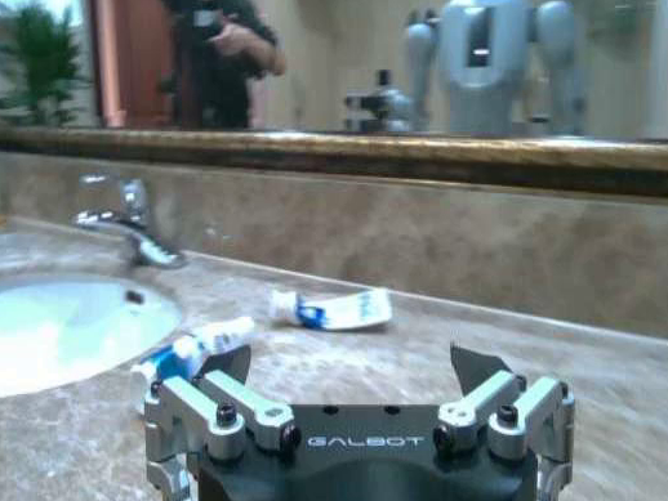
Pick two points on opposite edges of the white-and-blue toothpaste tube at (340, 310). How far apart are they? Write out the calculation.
Real size ≈ 15.4 cm
Endpoints: (271, 312), (391, 309)
Size in the image = √((391 - 271)² + (312 - 309)²) = 120 px
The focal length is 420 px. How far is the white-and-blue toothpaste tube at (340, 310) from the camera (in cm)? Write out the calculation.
Distance = focal length · real size / size in the image = 420 · 15.4 / 120 = 53.9 cm
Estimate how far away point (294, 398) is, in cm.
40.3
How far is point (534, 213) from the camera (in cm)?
54.8
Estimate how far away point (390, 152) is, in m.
0.61
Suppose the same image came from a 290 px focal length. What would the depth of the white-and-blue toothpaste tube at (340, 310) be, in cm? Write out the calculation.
Distance = focal length · real size / size in the image = 290 · 15.4 / 120 = 37.2 cm
